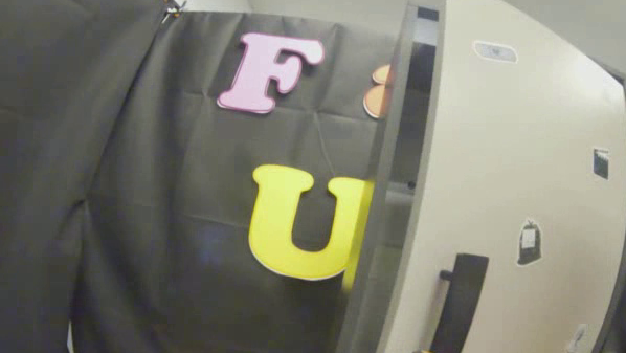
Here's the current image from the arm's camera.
spatial distance the surface at (294, 112) to the surface at (296, 171) - 239 mm
estimated 3D distance, the surface at (299, 226) to the surface at (321, 148) - 296 mm
depth of the surface at (116, 262) - 962 mm
the surface at (296, 171) distance to camera - 1057 mm
